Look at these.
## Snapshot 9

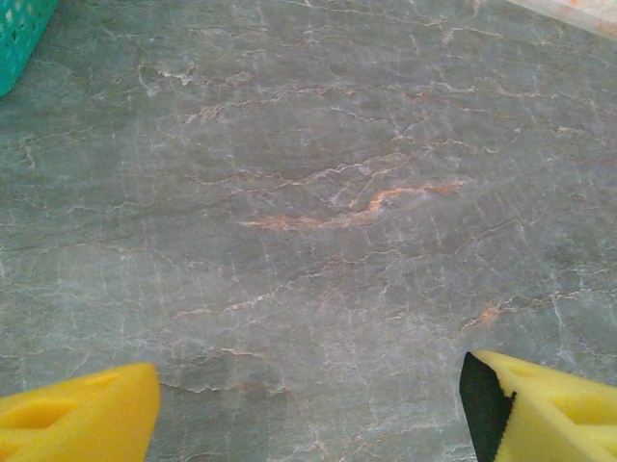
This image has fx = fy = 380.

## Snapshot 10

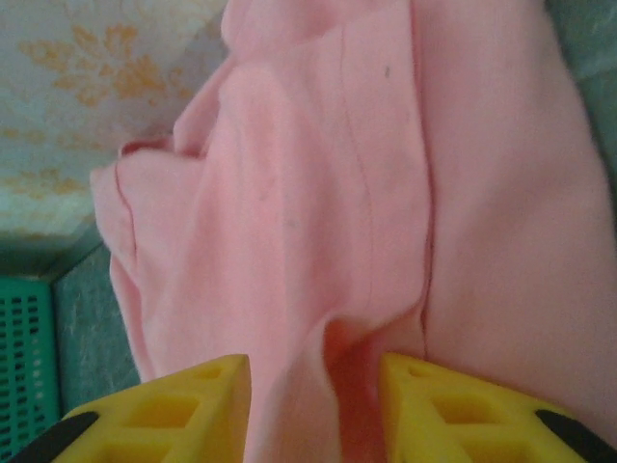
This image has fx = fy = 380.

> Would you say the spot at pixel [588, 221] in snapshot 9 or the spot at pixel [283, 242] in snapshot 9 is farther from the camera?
the spot at pixel [588, 221] in snapshot 9
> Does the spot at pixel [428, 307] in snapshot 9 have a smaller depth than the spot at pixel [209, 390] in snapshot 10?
nope
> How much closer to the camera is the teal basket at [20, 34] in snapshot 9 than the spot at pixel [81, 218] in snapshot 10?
11.4 cm
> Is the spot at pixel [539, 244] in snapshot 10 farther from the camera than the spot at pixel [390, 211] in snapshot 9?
nope
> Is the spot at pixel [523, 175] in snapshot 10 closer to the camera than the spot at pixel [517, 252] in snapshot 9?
yep
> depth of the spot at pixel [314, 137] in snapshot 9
roughly 28.0 cm
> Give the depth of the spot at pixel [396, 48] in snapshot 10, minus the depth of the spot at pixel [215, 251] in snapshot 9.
-14.6 cm
